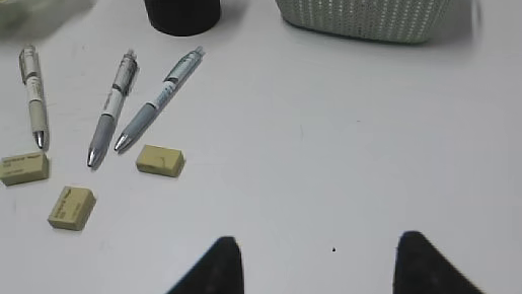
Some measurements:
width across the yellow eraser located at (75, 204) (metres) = 0.024
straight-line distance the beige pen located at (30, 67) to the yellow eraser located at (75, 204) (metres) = 0.178
